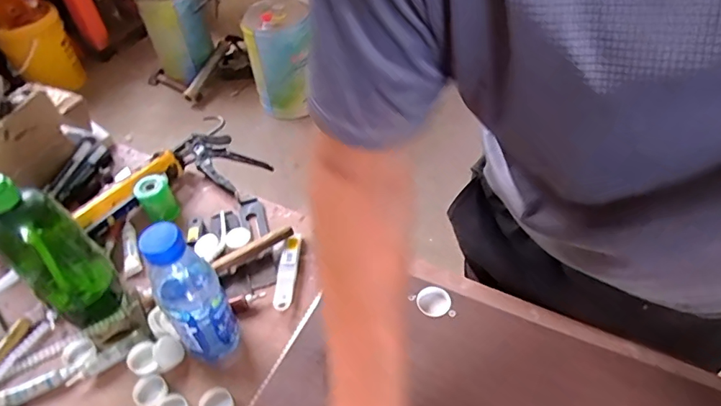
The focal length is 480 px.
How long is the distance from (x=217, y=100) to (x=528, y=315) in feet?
6.754

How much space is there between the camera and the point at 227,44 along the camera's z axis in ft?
8.131

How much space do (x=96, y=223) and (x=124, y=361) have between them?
0.217 meters

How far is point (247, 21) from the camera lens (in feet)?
6.594

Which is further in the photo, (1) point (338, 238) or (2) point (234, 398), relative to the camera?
(2) point (234, 398)

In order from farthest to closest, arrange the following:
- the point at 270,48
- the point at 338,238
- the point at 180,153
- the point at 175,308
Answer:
the point at 270,48 > the point at 180,153 > the point at 175,308 > the point at 338,238

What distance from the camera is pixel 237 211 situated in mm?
765

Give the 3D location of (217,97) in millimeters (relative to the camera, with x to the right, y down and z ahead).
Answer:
(-694, -512, 2349)

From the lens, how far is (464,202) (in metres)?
0.616

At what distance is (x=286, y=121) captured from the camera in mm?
2207

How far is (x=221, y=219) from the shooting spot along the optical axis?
0.747 m

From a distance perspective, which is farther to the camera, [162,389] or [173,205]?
[173,205]

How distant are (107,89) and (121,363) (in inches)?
87.41

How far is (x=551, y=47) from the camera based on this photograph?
0.715ft

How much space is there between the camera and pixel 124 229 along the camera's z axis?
735 mm

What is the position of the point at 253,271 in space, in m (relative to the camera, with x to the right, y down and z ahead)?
(-0.152, 0.097, 0.690)

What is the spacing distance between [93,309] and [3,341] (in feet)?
0.381

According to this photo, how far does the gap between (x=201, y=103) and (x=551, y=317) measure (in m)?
2.138

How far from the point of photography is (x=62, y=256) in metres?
0.573

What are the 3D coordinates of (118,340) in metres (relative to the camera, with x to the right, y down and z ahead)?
(-0.312, 0.178, 0.624)

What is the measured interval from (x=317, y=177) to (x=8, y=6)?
1687 millimetres

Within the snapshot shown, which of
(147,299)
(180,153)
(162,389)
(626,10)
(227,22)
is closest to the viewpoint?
(626,10)

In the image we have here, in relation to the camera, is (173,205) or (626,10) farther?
(173,205)
